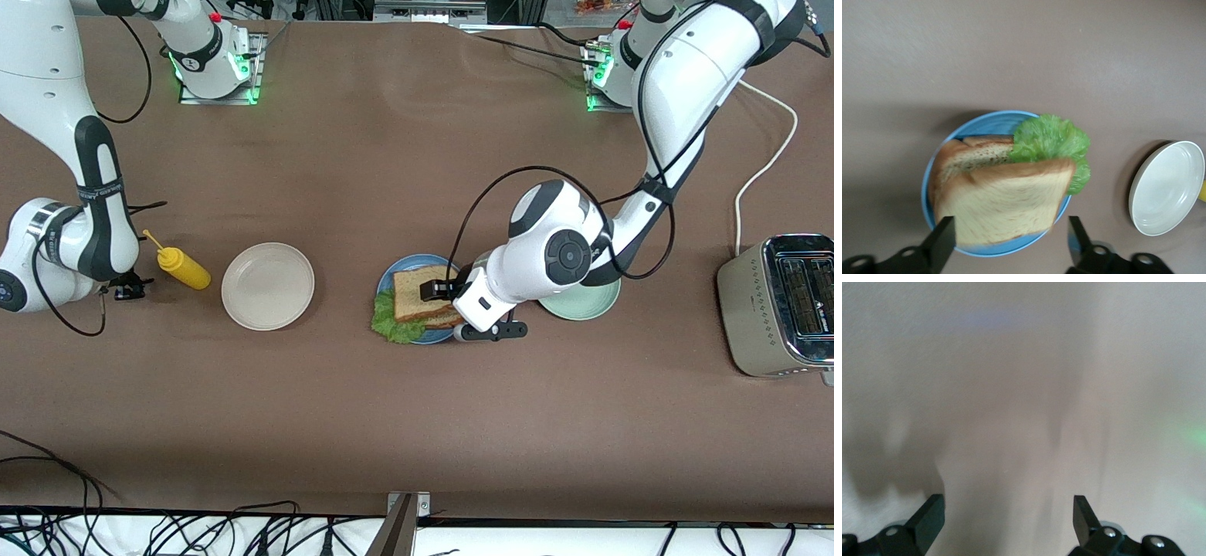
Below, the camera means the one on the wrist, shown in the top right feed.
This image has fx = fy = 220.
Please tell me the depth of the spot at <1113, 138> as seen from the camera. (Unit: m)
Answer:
approximately 0.368 m
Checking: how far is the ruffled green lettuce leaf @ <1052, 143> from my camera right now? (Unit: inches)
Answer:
approximately 10.5 in
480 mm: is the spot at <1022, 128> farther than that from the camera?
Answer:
nope
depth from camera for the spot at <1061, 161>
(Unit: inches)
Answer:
approximately 9.3 in
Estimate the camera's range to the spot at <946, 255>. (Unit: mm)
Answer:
approximately 136 mm
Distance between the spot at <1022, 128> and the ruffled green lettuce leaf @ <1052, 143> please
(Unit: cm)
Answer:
approximately 4.1 cm
